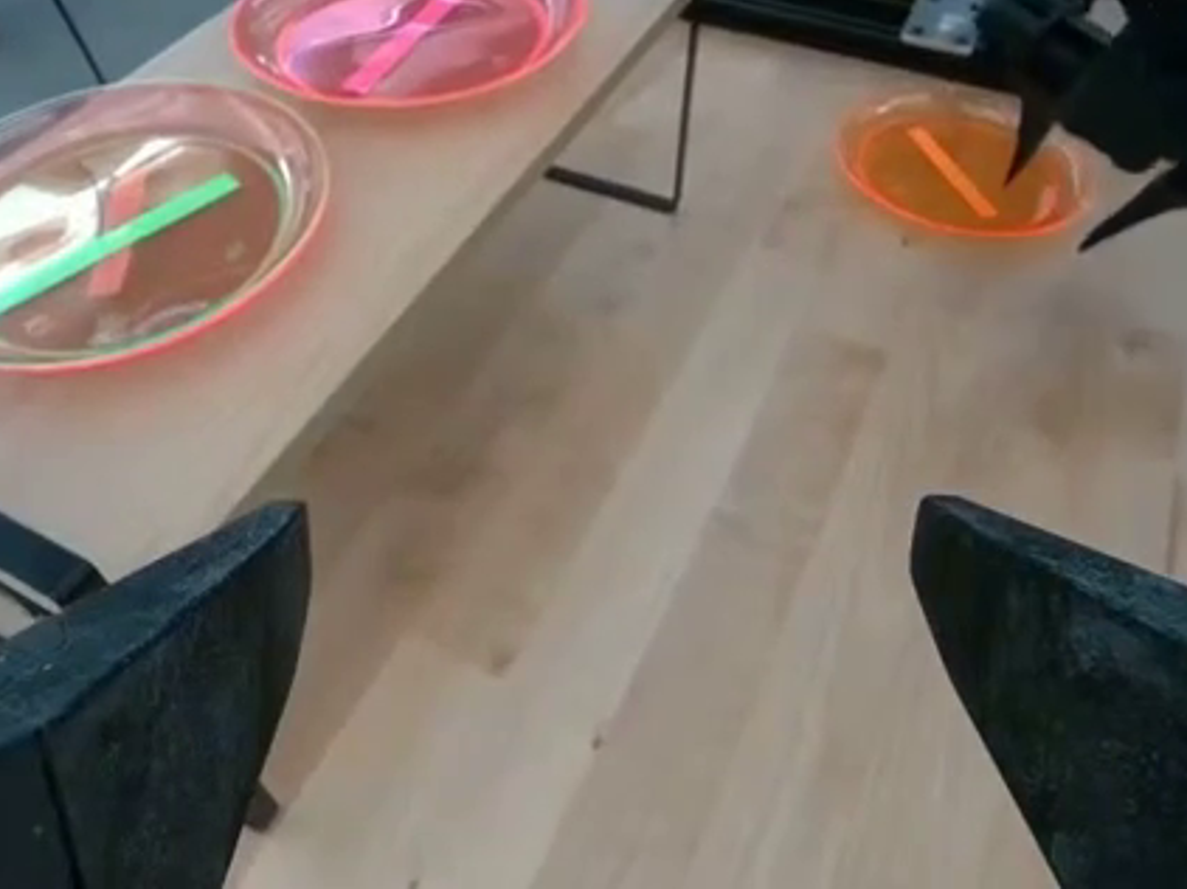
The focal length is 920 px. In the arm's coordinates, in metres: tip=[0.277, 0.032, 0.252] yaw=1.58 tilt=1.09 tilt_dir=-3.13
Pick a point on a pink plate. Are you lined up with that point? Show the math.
Pink plate: pixel (409, 15)
Spot straight below the gripper: below the image
Error right in the image ≈ -0.068 m
Error up in the image ≈ 0.351 m
Image right, in the arm's axes = (cos(yaw), sin(yaw)) = (cos(1.58), sin(1.58)) = (-0.009, 1.000)
Image up, in the arm's axes = (-sin(yaw), cos(yaw)) = (-1.000, -0.009)
Move = error right × image right + error up × image up = -0.068 × (-0.009, 1.000) + 0.351 × (-1.000, -0.009) = (-0.350, -0.071) m
Target = tip + move = (0.277, 0.032) + (-0.350, -0.071) = (-0.073, -0.039) m
Distance to move = √((-0.350)² + (-0.071)²) = 0.357 m
Lined up (within 0.02 m)? 0.357 ≥ 0.02, so no
